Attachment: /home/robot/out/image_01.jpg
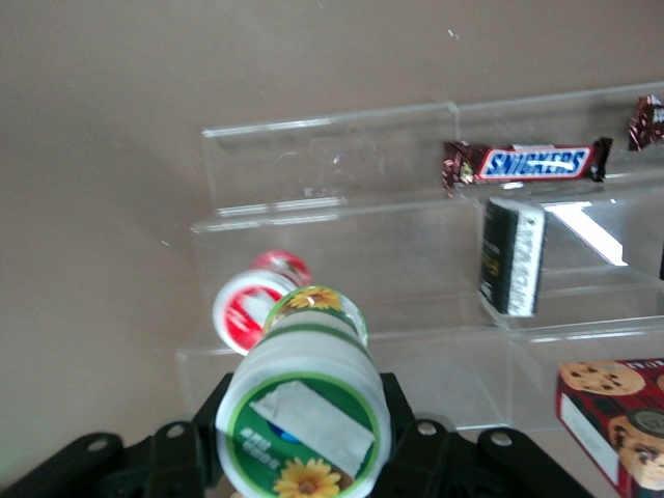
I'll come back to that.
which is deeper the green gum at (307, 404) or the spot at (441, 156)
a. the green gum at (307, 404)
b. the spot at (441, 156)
b. the spot at (441, 156)
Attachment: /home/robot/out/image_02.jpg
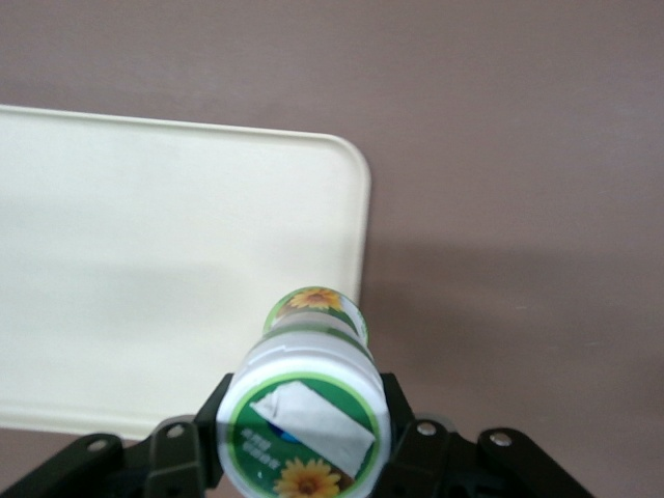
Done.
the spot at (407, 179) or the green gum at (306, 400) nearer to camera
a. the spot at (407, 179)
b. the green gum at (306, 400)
b. the green gum at (306, 400)
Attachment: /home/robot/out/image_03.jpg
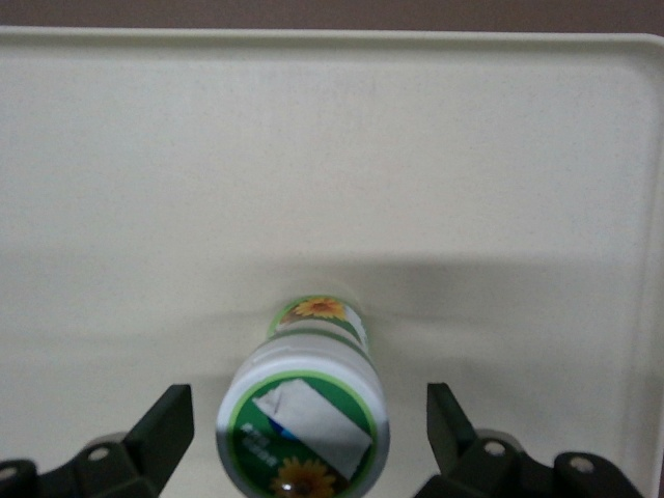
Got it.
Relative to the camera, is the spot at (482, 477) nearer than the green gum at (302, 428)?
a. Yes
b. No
a. Yes
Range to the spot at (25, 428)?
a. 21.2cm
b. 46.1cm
a. 21.2cm
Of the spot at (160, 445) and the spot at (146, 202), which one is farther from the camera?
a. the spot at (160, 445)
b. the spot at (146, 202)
b. the spot at (146, 202)
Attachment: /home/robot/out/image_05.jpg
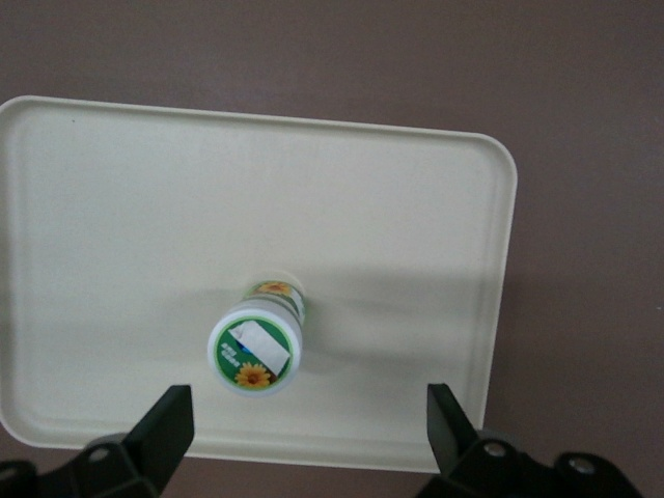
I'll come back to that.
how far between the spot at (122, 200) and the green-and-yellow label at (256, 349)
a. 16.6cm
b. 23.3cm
a. 16.6cm
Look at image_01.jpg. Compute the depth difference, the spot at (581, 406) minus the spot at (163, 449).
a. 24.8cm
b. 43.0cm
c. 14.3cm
c. 14.3cm
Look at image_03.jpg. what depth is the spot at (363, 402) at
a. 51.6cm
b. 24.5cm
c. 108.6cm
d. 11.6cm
d. 11.6cm
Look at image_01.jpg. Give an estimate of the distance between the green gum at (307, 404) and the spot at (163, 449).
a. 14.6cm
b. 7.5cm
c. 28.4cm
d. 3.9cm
d. 3.9cm
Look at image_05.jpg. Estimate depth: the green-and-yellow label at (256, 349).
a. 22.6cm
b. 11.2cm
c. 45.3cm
a. 22.6cm
